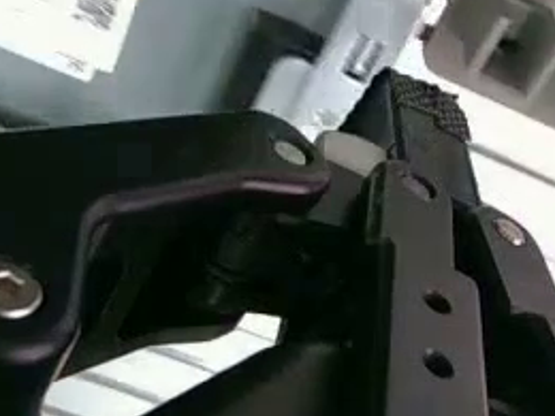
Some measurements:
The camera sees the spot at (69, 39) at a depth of 21.3 centimetres.
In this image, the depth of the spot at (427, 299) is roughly 9.5 centimetres.
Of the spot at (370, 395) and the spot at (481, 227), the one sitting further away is the spot at (481, 227).
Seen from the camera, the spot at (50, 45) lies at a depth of 21.5 centimetres.
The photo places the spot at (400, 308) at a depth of 8.9 centimetres.
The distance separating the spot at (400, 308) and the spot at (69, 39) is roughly 14.9 centimetres.
